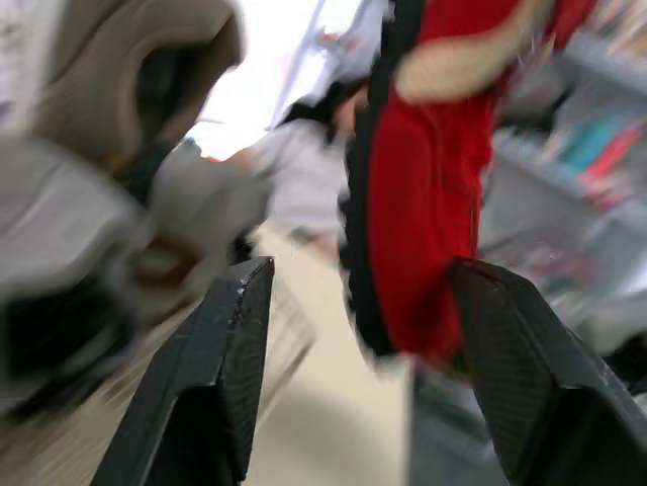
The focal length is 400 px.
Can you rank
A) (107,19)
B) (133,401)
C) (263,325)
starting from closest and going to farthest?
(133,401)
(263,325)
(107,19)

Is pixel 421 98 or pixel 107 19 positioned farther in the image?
pixel 107 19

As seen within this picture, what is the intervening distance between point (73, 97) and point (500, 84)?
0.591 feet

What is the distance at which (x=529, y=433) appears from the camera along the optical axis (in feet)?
0.206

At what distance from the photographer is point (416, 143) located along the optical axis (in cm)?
10.3

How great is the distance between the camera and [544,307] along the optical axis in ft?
0.231

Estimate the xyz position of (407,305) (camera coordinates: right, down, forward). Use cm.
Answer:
(2.2, 1.6, 10.5)

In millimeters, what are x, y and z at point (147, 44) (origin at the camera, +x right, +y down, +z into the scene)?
(-80, -90, 179)

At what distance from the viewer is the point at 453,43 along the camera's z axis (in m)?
0.097

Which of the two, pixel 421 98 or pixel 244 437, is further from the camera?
pixel 421 98

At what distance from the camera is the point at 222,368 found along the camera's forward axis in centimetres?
6.0

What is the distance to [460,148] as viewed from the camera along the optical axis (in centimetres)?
11.0

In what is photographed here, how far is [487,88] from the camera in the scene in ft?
0.349

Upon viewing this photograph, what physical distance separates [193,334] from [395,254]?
0.186 feet

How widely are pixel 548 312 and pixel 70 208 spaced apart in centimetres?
12.7

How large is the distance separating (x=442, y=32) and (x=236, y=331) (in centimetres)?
8.4

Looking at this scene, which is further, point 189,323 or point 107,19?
point 107,19

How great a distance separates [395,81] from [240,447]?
8.8 cm

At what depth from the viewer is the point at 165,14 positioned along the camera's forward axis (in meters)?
0.173

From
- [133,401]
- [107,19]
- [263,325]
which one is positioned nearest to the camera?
[133,401]

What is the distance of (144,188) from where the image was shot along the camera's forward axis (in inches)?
7.03

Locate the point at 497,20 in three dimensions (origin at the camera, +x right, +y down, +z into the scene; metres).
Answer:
(0.044, -0.056, 0.100)
